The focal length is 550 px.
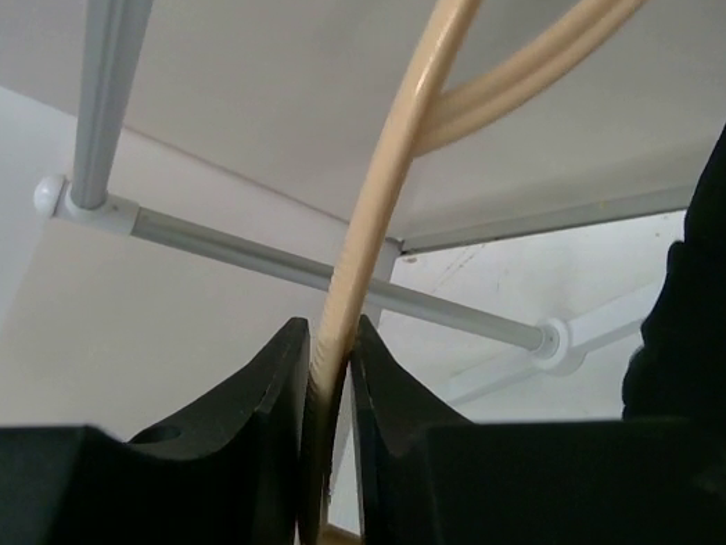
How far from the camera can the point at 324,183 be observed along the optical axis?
83.7 centimetres

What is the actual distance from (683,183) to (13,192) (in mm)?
858

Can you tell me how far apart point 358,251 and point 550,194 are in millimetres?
582

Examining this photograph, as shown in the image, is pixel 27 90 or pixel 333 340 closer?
pixel 333 340

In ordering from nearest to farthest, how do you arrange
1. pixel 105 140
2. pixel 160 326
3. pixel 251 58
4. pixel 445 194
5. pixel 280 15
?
pixel 105 140 → pixel 280 15 → pixel 251 58 → pixel 445 194 → pixel 160 326

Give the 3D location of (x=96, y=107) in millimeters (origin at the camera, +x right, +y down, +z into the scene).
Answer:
(-114, -71, 228)

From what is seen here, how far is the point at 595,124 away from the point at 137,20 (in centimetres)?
40.8

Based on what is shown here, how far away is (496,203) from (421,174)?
105mm

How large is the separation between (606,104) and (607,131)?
40 millimetres

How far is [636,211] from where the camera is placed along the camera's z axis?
22.35 inches

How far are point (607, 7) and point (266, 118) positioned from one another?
0.614 m

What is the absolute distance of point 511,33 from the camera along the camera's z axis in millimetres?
396

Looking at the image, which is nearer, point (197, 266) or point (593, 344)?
point (593, 344)

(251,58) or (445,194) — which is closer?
(251,58)

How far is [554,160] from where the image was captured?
21.90 inches

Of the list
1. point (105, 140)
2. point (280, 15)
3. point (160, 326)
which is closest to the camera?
point (105, 140)

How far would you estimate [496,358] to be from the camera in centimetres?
65.0

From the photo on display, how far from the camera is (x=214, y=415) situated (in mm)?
81

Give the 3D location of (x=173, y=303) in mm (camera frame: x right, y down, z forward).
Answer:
(-303, 49, 871)

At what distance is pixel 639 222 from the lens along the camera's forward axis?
557 millimetres

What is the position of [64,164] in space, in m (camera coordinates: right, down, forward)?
(-0.453, -0.164, 0.809)

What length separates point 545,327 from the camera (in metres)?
0.571

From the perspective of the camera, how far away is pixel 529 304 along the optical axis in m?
0.650
